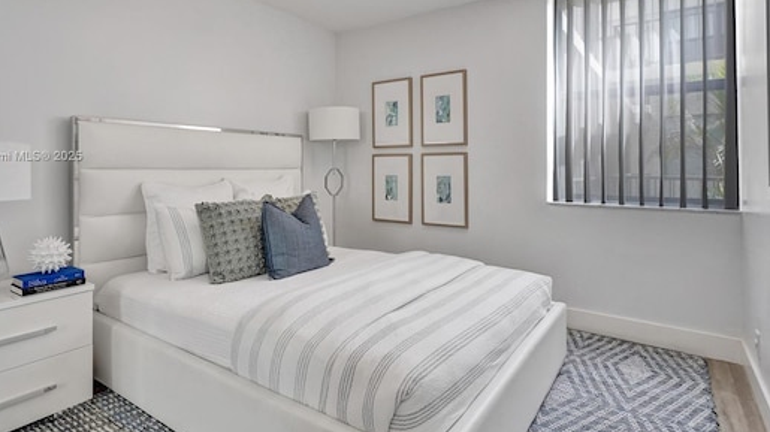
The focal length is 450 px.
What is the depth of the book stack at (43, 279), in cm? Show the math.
Edge pixels: (11, 286), (84, 273)
Real size ≈ 35.7 cm
Apparent size = √((84 - 11)² + (286 - 273)²) = 74 px
Depth = focal length · real size / apparent size = 450 · 35.7 / 74 = 217.1 cm
